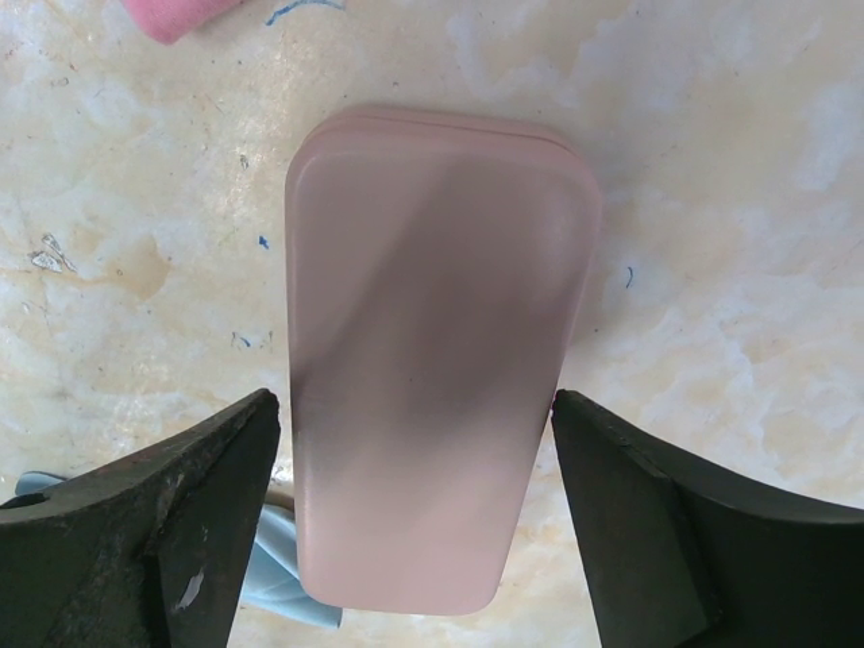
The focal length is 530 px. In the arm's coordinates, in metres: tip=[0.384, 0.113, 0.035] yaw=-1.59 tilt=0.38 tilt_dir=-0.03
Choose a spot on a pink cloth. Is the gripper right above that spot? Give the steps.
Pink cloth: at (164, 19)
Going straight down, the gripper lands at: (418, 400)
Error right in the picture ≈ -0.052 m
Error up in the picture ≈ 0.092 m
Picture right, in the arm's axes = (cos(yaw), sin(yaw)) = (cos(-1.59), sin(-1.59)) = (-0.019, -1.000)
Picture up, in the arm's axes = (-sin(yaw), cos(yaw)) = (1.000, -0.019)
Move = error right × picture right + error up × picture up = -0.052 × (-0.019, -1.000) + 0.092 × (1.000, -0.019) = (0.093, 0.050) m
New position = tip + move = (0.384, 0.113) + (0.093, 0.050) = (0.477, 0.163) m
Distance to move = √(0.093² + 0.050²) = 0.106 m
Lined up (within 0.02 m)? 0.106 ≥ 0.02, so no
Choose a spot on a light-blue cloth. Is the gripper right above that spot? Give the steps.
Light-blue cloth: at (272, 583)
Going straight down, the gripper lands at: (418, 400)
Error right in the picture ≈ -0.055 m
Error up in the picture ≈ -0.094 m
Picture right, in the arm's axes = (cos(yaw), sin(yaw)) = (cos(-1.59), sin(-1.59)) = (-0.019, -1.000)
Picture up, in the arm's axes = (-sin(yaw), cos(yaw)) = (1.000, -0.019)
Move = error right × picture right + error up × picture up = -0.055 × (-0.019, -1.000) + (-0.094) × (1.000, -0.019) = (-0.093, 0.057) m
New position = tip + move = (0.384, 0.113) + (-0.093, 0.057) = (0.291, 0.170) m
Distance to move = √((-0.093)² + 0.057²) = 0.109 m
Lined up (within 0.02 m)? 0.109 ≥ 0.02, so no
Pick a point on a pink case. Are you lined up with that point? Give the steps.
Pink case: at (442, 230)
Going straight down, the gripper lands at: (418, 400)
Error right in the picture ≈ 0.005 m
Error up in the picture ≈ 0.052 m
Picture right, in the arm's axes = (cos(yaw), sin(yaw)) = (cos(-1.59), sin(-1.59)) = (-0.019, -1.000)
Picture up, in the arm's axes = (-sin(yaw), cos(yaw)) = (1.000, -0.019)
Move = error right × picture right + error up × picture up = 0.005 × (-0.019, -1.000) + 0.052 × (1.000, -0.019) = (0.052, -0.006) m
New position = tip + move = (0.384, 0.113) + (0.052, -0.006) = (0.436, 0.107) m
Distance to move = √(0.052² + (-0.006)²) = 0.052 m
Lined up (within 0.02 m)? 0.052 ≥ 0.02, so no
